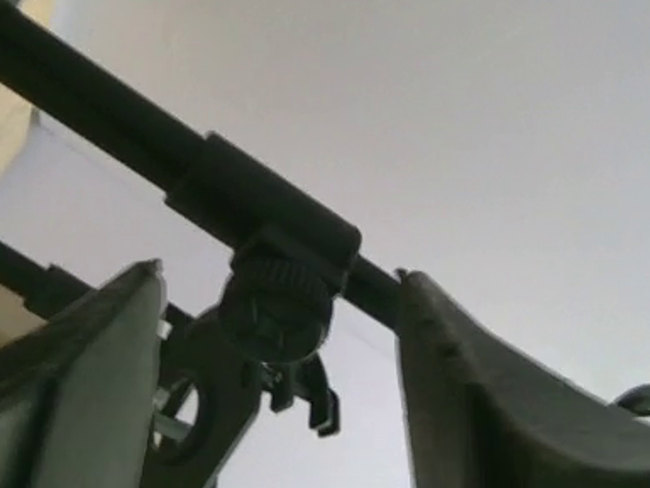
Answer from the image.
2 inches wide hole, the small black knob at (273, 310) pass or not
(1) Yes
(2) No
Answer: (1) Yes
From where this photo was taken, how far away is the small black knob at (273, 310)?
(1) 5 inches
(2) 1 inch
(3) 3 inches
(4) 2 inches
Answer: (1) 5 inches
